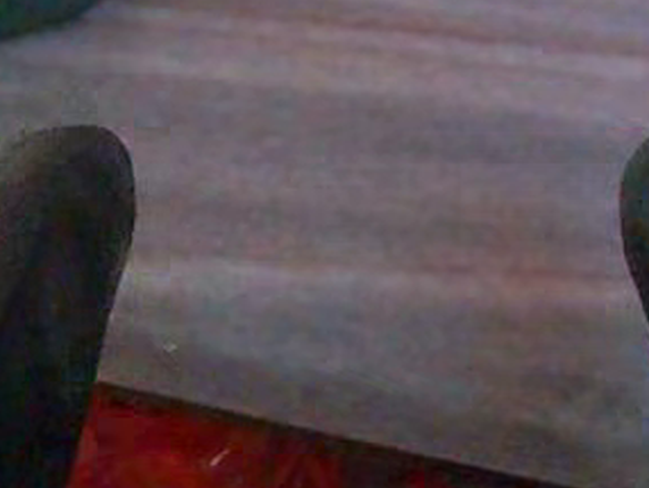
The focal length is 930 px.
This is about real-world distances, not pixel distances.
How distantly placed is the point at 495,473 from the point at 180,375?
44 millimetres

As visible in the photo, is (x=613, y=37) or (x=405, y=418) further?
(x=613, y=37)

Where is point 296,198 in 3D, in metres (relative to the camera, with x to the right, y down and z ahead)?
(-0.004, -0.007, 0.145)

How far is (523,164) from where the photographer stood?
153mm

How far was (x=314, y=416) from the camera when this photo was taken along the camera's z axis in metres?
0.129

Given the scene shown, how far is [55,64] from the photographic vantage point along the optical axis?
161mm

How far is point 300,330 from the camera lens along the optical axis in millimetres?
130

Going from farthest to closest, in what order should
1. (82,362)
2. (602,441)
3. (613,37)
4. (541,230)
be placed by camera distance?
1. (613,37)
2. (541,230)
3. (602,441)
4. (82,362)

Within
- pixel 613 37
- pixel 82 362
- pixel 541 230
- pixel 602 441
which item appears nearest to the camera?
pixel 82 362

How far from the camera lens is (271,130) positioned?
0.154 metres

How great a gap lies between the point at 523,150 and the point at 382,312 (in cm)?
4.3

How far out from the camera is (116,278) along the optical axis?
0.098 metres

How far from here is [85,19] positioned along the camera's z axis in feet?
0.558

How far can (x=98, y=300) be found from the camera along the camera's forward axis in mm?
89

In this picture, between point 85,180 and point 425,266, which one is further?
point 425,266

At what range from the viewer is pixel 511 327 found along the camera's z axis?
5.21 inches

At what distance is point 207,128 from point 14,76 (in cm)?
3.6

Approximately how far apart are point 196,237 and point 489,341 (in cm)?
4.5

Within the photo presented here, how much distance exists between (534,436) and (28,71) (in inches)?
4.05

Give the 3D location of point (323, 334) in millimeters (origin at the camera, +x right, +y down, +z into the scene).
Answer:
(0, 12, 129)

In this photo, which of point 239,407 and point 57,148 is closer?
point 57,148

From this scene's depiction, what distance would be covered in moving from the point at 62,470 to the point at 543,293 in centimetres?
7.9

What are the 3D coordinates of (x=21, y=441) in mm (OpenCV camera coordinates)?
(-23, 15, 72)
